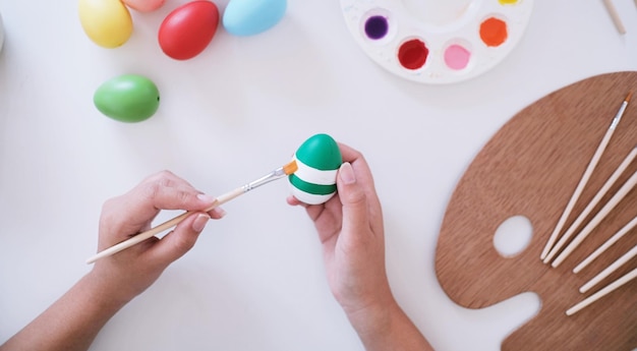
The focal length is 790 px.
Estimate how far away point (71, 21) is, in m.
0.708
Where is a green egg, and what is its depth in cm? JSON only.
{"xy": [127, 98], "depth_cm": 68.0}
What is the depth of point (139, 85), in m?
0.685
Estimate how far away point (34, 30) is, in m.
0.708
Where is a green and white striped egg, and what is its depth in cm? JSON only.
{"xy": [315, 170], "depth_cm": 62.0}
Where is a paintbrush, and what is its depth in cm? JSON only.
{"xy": [184, 215], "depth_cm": 63.7}
